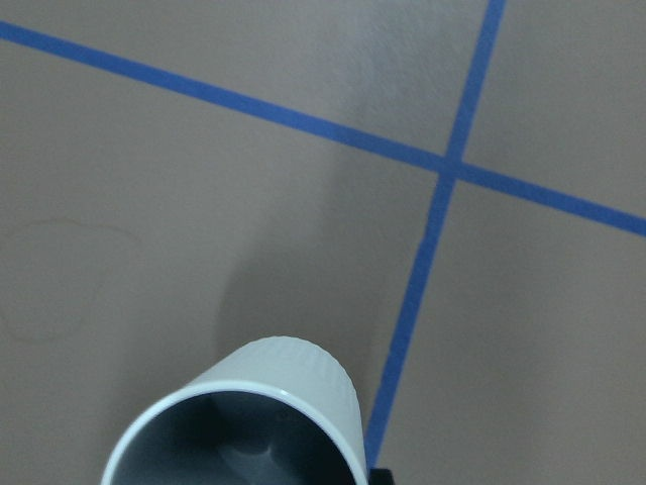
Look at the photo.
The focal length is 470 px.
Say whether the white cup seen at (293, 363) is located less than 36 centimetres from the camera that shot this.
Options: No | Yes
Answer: Yes
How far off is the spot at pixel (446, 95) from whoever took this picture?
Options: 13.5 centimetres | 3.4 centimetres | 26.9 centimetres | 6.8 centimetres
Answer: 26.9 centimetres
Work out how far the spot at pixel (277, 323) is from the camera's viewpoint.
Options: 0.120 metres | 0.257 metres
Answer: 0.257 metres
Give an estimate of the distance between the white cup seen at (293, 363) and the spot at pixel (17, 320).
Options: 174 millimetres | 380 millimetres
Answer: 174 millimetres
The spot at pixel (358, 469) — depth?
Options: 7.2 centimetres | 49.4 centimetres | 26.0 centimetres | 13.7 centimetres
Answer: 13.7 centimetres
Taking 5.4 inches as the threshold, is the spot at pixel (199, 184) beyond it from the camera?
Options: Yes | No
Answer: Yes
